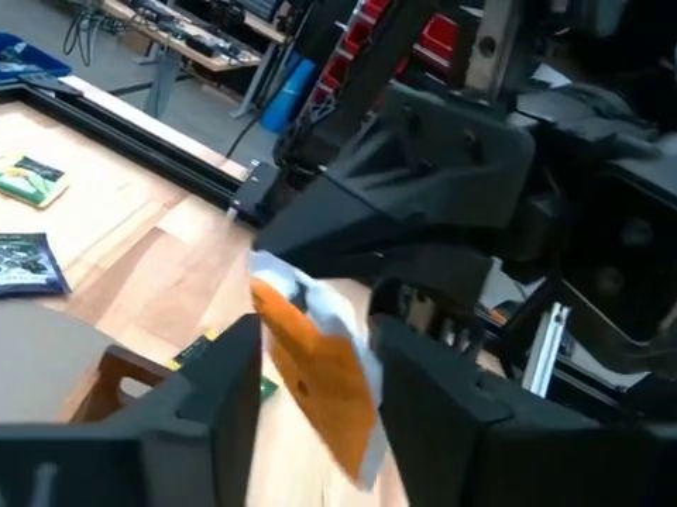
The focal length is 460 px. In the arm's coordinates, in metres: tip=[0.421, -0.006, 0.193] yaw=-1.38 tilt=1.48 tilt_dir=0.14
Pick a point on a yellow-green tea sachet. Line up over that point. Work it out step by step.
Yellow-green tea sachet: at (33, 182)
Where the gripper would land: (318, 337)
Error right in the image ≈ -0.191 m
Error up in the image ≈ 0.342 m
Image right, in the arm's axes = (cos(yaw), sin(yaw)) = (cos(-1.38), sin(-1.38)) = (0.190, -0.982)
Image up, in the arm's axes = (-sin(yaw), cos(yaw)) = (0.982, 0.190)
Move = error right × image right + error up × image up = -0.191 × (0.190, -0.982) + 0.342 × (0.982, 0.190) = (0.300, 0.253) m
New position = tip + move = (0.421, -0.006) + (0.300, 0.253) = (0.721, 0.247) m
Length of the move = √(0.300² + 0.253²) = 0.392 m
Already lined up (within 0.02 m)? 0.392 ≥ 0.02, so no
